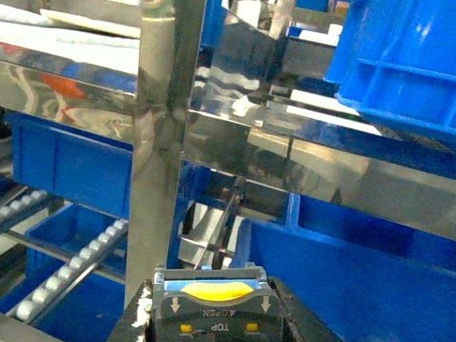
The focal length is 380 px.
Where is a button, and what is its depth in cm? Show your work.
Location: (207, 291)
Endpoints: (183, 291), (251, 291)
Apparent size = 251 - 183 = 68 px
True size: about 1.6 cm
Depth = focal length * true size / apparent size = 380 * 1.6 / 68 = 8.9 cm
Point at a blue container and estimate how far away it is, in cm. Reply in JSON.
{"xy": [80, 168], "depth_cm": 86.6}
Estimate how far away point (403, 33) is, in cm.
18.2
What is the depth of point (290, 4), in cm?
78.7
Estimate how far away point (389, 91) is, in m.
0.193
